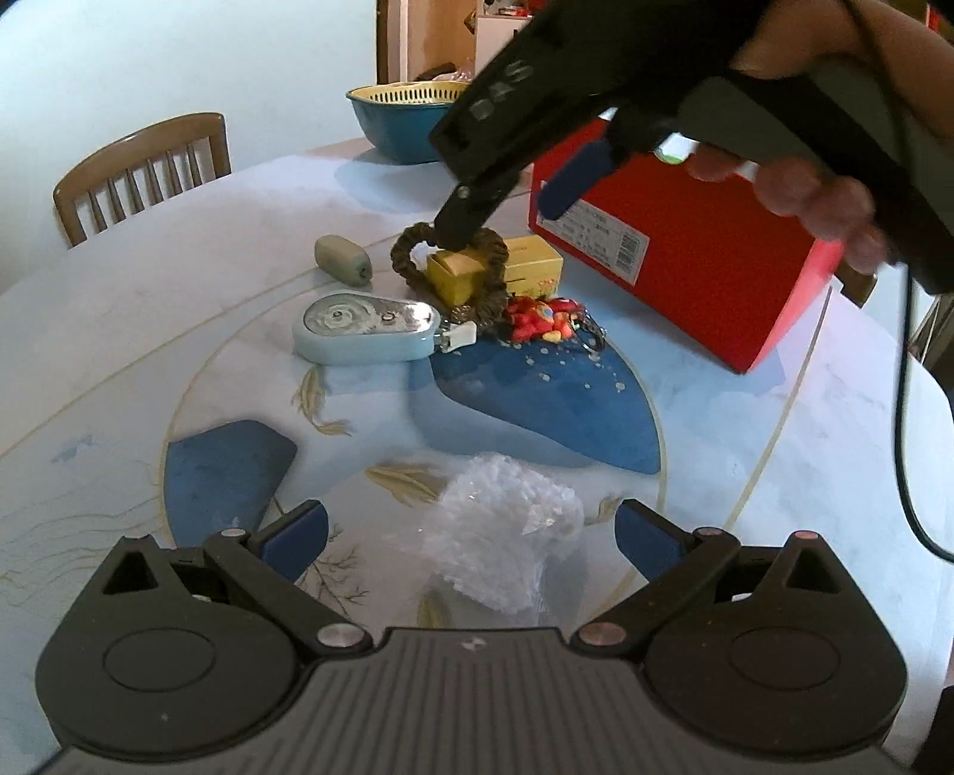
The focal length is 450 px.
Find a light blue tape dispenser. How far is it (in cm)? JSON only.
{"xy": [364, 328], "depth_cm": 21.6}
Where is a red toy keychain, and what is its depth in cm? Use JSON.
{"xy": [543, 316], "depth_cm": 23.6}
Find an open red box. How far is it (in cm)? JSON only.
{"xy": [686, 251], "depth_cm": 23.2}
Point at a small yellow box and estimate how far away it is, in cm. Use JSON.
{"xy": [528, 269], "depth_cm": 24.5}
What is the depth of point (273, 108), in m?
0.875
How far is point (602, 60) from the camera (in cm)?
9.0
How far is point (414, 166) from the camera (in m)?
0.432
